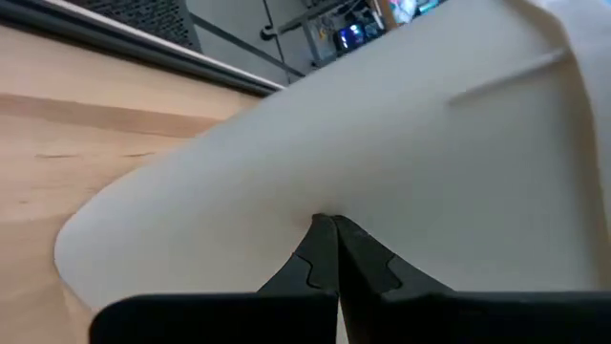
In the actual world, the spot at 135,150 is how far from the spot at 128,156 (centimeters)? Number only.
1.0
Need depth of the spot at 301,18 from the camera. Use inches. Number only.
96.1
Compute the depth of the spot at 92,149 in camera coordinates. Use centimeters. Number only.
24.9
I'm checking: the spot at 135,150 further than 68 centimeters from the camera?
No
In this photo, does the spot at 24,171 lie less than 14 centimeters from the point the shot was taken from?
No
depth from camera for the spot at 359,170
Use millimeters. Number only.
119
